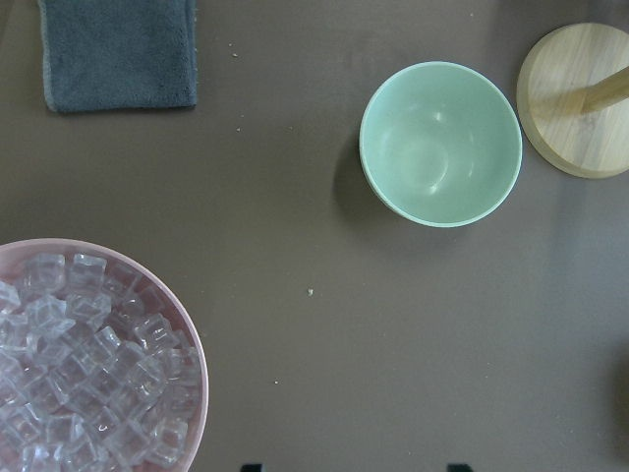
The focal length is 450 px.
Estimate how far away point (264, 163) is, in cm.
40.3
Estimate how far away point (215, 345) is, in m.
0.388
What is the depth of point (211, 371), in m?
0.387
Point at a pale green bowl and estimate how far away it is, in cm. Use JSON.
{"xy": [439, 140], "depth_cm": 40.8}
